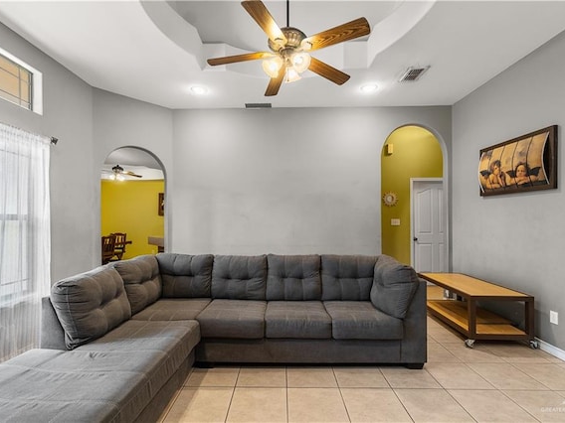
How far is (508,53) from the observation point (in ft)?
9.89

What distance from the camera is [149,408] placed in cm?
171

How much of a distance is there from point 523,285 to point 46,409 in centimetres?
401

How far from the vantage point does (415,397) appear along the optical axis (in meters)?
2.16

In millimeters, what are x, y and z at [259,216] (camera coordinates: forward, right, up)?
(4516, -363, -82)

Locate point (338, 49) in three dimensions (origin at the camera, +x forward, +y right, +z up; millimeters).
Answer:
(3219, 610, 1774)

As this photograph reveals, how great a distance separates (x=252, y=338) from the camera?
8.19 feet

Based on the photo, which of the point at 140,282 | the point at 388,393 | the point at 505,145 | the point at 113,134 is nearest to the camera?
the point at 388,393

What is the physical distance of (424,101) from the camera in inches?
167

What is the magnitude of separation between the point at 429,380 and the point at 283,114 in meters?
3.74

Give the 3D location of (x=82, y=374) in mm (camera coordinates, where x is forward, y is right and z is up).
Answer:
(1572, -1079, -879)

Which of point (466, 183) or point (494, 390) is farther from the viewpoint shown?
point (466, 183)

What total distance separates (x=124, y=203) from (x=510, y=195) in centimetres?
882

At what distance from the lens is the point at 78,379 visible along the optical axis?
1.52m

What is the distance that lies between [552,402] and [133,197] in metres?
9.10

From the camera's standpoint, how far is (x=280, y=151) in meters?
4.52

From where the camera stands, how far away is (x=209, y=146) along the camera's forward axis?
453 cm

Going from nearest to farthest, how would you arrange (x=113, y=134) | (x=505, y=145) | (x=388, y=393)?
(x=388, y=393) → (x=505, y=145) → (x=113, y=134)

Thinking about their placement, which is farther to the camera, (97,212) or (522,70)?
(97,212)

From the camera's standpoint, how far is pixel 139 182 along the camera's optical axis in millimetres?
8486

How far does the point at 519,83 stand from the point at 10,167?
503 centimetres

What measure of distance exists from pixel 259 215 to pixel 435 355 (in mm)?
2807

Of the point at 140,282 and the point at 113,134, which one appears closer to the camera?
the point at 140,282
